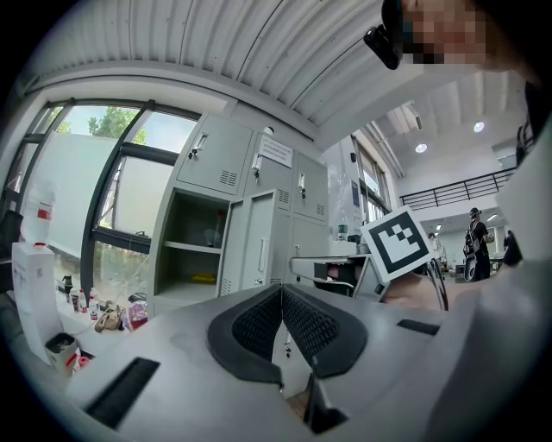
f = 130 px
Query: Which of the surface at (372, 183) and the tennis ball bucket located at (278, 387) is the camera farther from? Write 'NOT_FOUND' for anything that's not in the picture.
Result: NOT_FOUND
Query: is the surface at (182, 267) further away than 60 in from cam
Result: no
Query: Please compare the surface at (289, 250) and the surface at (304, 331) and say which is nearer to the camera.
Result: surface at (304, 331)
